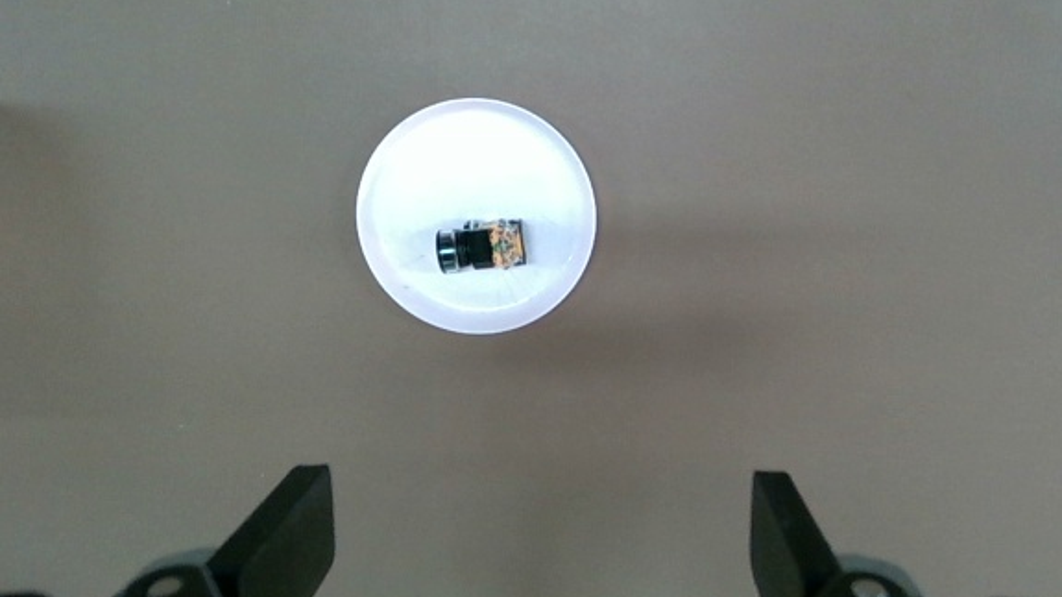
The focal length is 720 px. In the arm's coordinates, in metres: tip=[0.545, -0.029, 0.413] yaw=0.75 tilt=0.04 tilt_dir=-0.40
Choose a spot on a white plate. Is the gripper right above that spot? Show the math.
White plate: pixel (466, 159)
Where the gripper would land: (569, 226)
Gap right in the picture ≈ -0.080 m
Gap up in the picture ≈ 0.054 m
Picture right, in the arm's axes = (cos(yaw), sin(yaw)) = (cos(0.75), sin(0.75)) = (0.732, 0.682)
Picture up, in the arm's axes = (-sin(yaw), cos(yaw)) = (-0.682, 0.732)
Move = gap right × picture right + gap up × picture up = -0.080 × (0.732, 0.682) + 0.054 × (-0.682, 0.732) = (-0.095, -0.015) m
Goal = tip + move = (0.545, -0.029) + (-0.095, -0.015) = (0.450, -0.044) m
Length of the move = √((-0.095)² + (-0.015)²) = 0.096 m
Lined up (within 0.02 m)? 0.096 ≥ 0.02, so no
